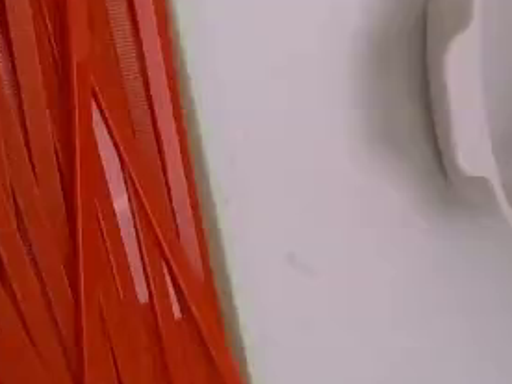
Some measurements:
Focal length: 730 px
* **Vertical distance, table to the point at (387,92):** 0 cm.
